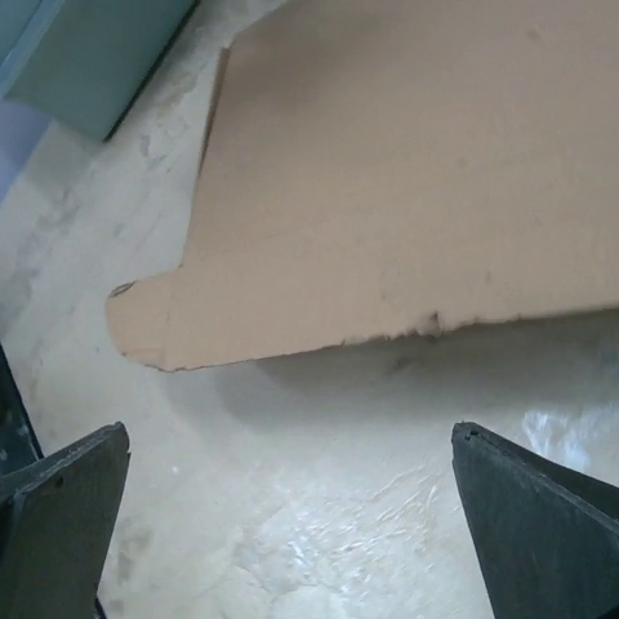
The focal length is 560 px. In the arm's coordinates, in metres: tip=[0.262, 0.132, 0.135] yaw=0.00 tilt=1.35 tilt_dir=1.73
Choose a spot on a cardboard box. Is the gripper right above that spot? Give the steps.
Cardboard box: at (490, 160)
Going straight down, the gripper lands at: (468, 488)
Error right in the image ≈ 0.051 m
Error up in the image ≈ 0.106 m
Image right, in the arm's axes = (cos(yaw), sin(yaw)) = (cos(0.00), sin(0.00)) = (1.000, 0.000)
Image up, in the arm's axes = (-sin(yaw), cos(yaw)) = (0.000, 1.000)
Move = error right · image right + error up · image up = 0.051 · (1.000, 0.000) + 0.106 · (0.000, 1.000) = (0.051, 0.106) m
Target = tip + move = (0.262, 0.132) + (0.051, 0.106) = (0.313, 0.238) m
Length of the move = √(0.051² + 0.106²) = 0.118 m
Lined up (within 0.02 m)? 0.118 ≥ 0.02, so no
